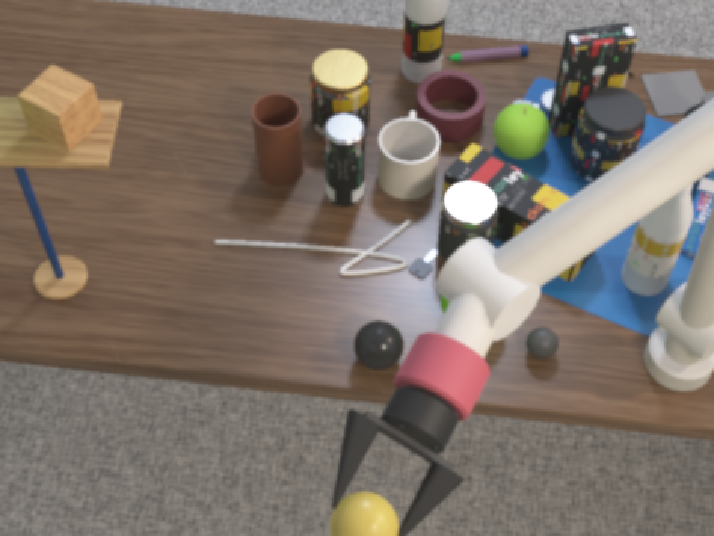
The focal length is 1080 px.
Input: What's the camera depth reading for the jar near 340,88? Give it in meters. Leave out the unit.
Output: 1.46
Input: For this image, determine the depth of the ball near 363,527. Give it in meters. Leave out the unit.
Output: 0.86
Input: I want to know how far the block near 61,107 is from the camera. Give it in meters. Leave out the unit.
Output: 1.12
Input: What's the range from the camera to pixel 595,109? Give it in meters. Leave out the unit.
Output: 1.43
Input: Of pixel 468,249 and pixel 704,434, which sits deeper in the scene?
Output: pixel 704,434
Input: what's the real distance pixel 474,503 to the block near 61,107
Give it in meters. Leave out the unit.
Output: 1.14
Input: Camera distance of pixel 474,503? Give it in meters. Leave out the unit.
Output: 1.94
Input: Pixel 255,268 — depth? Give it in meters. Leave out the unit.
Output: 1.41
